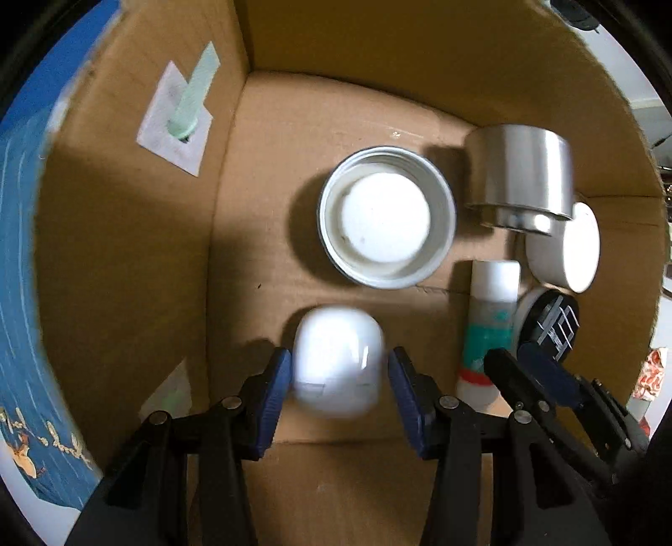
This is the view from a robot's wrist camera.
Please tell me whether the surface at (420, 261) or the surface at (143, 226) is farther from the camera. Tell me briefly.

Looks like the surface at (420, 261).

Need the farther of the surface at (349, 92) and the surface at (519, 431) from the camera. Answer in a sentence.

I think the surface at (349, 92).

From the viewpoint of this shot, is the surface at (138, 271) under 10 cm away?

Yes.

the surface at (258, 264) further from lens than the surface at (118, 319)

Yes.

